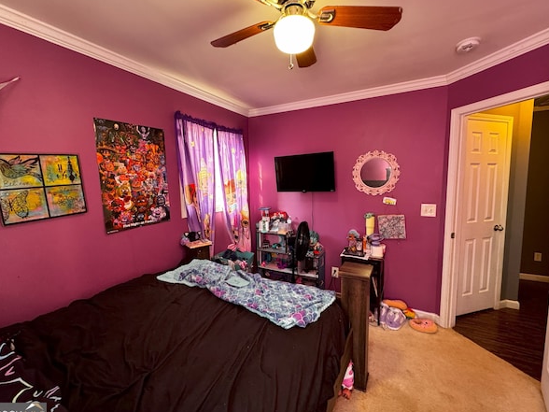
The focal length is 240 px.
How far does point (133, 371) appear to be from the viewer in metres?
1.15

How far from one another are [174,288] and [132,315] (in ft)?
1.22

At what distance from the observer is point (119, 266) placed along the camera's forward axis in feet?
6.90

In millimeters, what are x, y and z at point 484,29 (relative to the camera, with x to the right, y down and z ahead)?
(1449, -1220, 1605)

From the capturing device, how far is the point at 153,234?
2.35 m

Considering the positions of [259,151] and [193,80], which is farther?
[259,151]

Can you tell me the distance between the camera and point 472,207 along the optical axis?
8.43ft

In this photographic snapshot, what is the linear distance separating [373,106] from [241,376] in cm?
285

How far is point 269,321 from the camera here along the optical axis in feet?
4.98

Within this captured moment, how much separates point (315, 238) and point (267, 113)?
1.87 m

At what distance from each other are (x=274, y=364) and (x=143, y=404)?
1.83 ft

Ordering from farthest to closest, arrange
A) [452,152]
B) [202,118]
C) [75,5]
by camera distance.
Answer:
[202,118]
[452,152]
[75,5]

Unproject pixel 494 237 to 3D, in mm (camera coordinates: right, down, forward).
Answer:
(2540, 362, 2736)

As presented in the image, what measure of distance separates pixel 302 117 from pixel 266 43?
146 cm

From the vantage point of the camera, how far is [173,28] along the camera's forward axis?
161 cm

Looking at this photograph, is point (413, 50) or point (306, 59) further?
point (413, 50)

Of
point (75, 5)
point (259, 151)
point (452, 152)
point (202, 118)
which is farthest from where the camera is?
point (259, 151)

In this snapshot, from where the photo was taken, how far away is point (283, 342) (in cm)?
133

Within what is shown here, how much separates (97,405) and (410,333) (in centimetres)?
266

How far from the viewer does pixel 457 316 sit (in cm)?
273

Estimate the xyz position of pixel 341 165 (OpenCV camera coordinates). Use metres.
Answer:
(0.84, -0.51, 2.99)

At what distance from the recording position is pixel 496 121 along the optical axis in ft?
8.27

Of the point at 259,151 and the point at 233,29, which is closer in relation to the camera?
the point at 233,29
